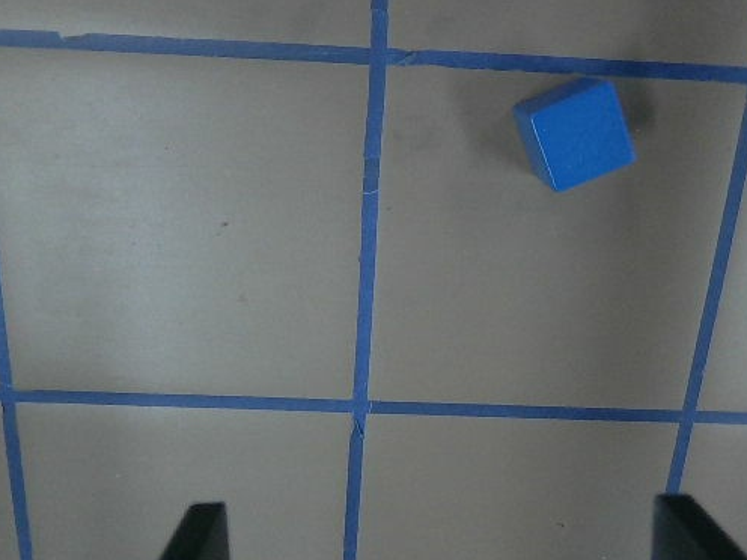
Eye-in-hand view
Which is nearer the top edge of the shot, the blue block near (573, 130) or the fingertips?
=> the blue block near (573, 130)
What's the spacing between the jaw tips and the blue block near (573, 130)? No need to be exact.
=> about 28 cm
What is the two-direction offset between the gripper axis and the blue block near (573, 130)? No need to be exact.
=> 9 cm to the right, then 10 cm up
